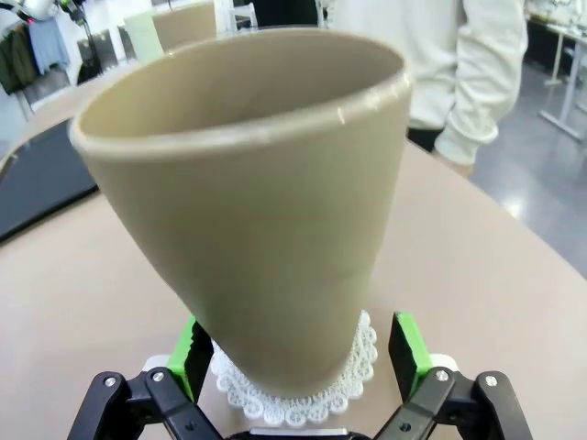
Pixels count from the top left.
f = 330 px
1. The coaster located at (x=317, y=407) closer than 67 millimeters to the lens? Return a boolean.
False
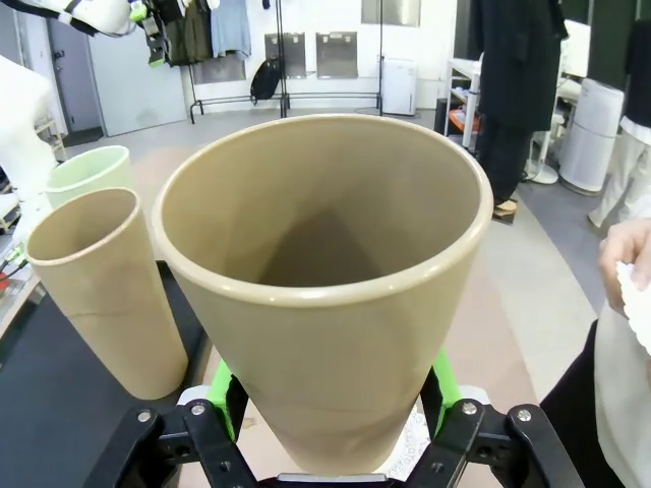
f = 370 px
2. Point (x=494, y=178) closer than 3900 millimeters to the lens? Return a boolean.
True
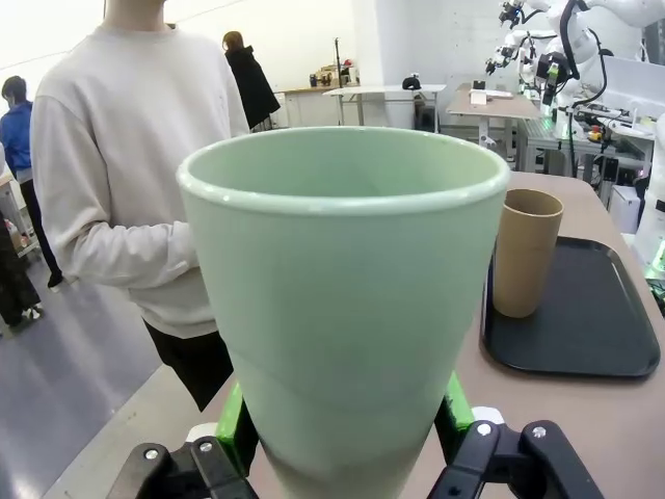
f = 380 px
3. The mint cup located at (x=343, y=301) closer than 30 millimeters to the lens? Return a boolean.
False
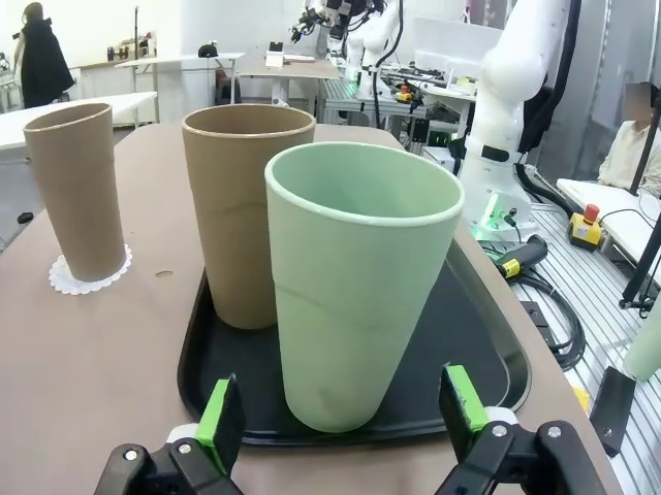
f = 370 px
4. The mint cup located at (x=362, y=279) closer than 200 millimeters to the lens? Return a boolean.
True
